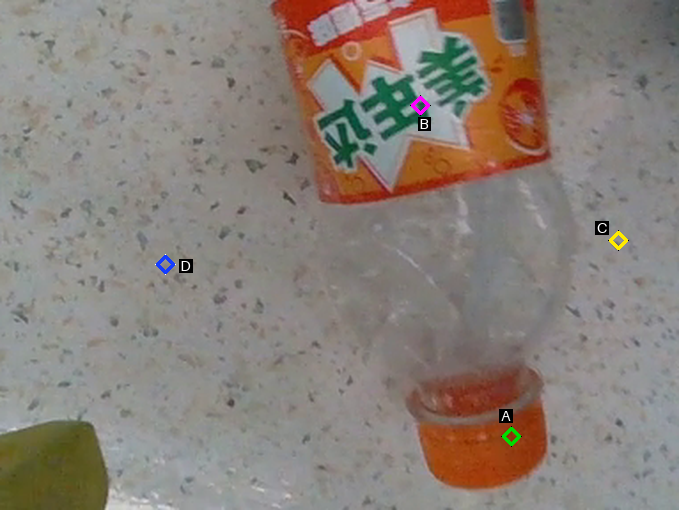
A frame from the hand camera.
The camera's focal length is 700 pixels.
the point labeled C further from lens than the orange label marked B yes
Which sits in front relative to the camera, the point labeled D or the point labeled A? the point labeled A
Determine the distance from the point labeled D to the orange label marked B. 8.5 cm
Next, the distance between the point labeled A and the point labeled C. 7.2 cm
